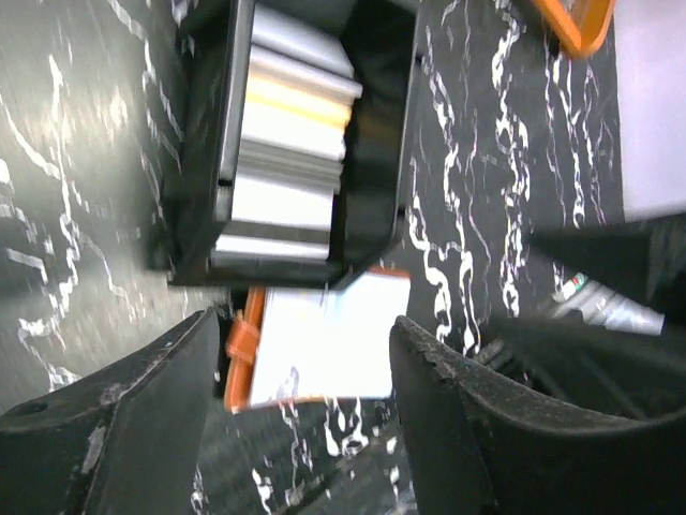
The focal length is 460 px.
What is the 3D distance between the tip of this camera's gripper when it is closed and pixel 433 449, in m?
0.07

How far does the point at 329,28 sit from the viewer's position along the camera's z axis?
30.2 cm

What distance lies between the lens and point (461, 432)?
0.08 m

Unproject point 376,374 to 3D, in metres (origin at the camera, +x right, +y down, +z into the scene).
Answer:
(0.026, 0.093, 0.371)

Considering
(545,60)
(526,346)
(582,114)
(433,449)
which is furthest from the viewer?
(582,114)

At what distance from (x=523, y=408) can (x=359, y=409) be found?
0.33 metres

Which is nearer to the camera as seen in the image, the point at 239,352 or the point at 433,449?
the point at 433,449

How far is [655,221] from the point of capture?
0.703 feet

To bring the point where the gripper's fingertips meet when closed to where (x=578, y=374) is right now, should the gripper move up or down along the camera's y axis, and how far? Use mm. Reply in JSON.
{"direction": "down", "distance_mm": 28}

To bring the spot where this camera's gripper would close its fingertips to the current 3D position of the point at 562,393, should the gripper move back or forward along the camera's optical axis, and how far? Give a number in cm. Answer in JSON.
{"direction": "forward", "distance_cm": 5.4}

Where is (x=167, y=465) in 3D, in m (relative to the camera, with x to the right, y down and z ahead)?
(-0.036, 0.042, 0.091)

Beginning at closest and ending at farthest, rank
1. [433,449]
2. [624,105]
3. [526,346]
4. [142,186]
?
[433,449] → [526,346] → [142,186] → [624,105]

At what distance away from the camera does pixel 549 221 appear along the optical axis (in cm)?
53.6

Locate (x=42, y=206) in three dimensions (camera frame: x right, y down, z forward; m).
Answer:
(-0.154, -0.026, 0.225)

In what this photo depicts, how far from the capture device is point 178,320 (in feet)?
0.91

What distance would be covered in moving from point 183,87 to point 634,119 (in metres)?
0.60

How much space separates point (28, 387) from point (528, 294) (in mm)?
476

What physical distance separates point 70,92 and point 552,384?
270mm

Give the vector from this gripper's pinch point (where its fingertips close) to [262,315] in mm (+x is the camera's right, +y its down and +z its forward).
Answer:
(-38, 18, 145)

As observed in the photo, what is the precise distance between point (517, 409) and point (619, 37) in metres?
0.69

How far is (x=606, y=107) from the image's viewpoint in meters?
0.59

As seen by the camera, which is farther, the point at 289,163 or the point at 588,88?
the point at 588,88

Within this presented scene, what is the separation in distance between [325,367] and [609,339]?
201 mm

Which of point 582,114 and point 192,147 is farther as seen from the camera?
point 582,114

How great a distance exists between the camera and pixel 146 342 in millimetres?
267

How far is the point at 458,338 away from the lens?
45.5cm

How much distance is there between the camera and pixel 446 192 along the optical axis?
421 mm
